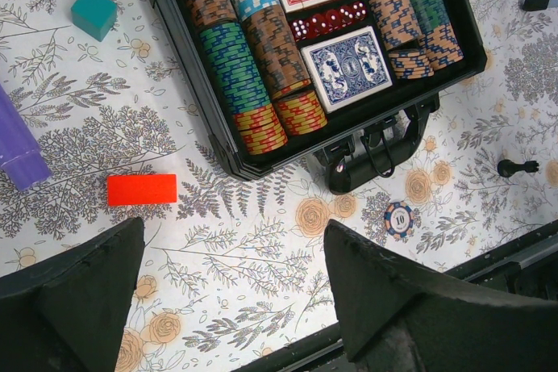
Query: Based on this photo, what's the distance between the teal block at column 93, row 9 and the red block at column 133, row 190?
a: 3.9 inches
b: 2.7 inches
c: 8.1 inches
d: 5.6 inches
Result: d
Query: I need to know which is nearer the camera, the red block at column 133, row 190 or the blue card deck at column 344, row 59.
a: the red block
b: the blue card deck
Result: a
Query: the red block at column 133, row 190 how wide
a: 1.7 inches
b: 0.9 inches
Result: b
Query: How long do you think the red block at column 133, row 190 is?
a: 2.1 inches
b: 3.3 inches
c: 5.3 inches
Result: a
